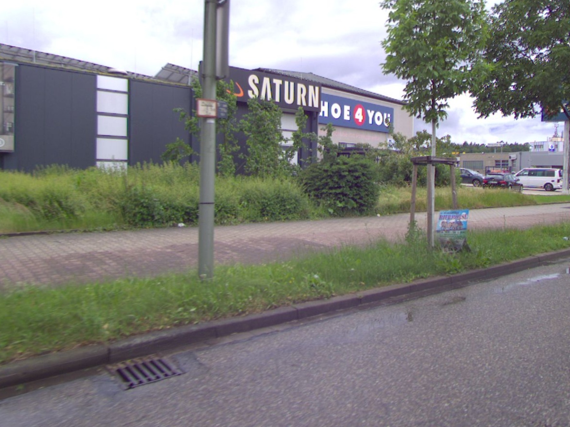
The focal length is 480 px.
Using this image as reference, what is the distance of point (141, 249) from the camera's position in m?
8.56

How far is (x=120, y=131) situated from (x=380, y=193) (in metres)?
12.2

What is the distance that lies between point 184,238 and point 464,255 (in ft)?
17.1

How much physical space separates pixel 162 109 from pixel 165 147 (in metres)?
1.70

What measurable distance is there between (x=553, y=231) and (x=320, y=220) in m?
5.92

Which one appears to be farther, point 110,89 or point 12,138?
point 110,89

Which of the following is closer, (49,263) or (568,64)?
(49,263)

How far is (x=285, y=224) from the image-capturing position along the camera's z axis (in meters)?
12.1

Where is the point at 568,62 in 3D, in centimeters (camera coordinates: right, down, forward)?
(652, -335, 1052)

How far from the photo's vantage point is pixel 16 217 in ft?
32.4

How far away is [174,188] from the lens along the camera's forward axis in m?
11.9

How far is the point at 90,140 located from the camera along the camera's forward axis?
20668 millimetres

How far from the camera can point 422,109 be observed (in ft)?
27.1

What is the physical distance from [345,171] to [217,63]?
9.78 metres

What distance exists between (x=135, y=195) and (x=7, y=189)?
285 cm

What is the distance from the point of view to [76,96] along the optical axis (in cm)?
2019

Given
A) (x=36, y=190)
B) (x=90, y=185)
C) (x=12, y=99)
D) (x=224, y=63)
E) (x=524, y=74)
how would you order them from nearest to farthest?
(x=224, y=63), (x=36, y=190), (x=524, y=74), (x=90, y=185), (x=12, y=99)

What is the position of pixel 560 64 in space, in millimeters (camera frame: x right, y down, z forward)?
(6362, -3308, 10567)

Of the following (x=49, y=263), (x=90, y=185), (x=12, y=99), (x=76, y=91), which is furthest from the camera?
(x=76, y=91)

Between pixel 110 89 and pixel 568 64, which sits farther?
pixel 110 89

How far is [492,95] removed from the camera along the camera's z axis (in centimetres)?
1303

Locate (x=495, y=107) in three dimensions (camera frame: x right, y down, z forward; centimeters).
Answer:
(586, -282, 1289)

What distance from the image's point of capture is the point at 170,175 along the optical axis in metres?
12.9
